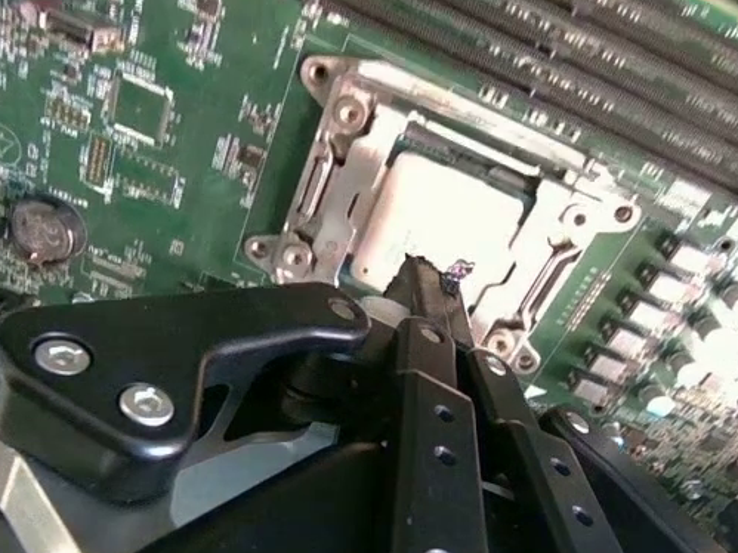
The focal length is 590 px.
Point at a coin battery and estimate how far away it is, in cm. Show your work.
Location: (39, 228)
Opposite edges: (8, 230), (86, 230)
Size in the image = 86 - 8 = 78 px
Actual size ≈ 2.5 cm
Depth = focal length * actual size / size in the image = 590 * 2.5 / 78 = 18.9 cm
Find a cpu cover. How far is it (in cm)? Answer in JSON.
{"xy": [327, 158], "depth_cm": 16.3}
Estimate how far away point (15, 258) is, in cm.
19.8
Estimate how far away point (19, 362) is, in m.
0.07
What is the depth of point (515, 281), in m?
0.17
